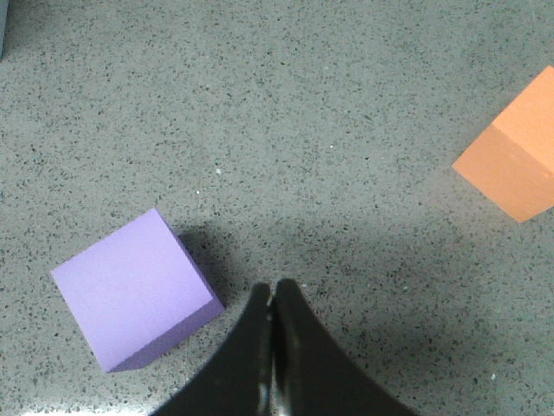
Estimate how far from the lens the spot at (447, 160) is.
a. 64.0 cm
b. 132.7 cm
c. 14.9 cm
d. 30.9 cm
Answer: d. 30.9 cm
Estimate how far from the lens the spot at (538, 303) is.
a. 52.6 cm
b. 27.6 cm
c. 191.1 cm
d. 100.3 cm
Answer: b. 27.6 cm
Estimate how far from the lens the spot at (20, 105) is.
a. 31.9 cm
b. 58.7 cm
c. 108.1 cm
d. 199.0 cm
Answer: a. 31.9 cm
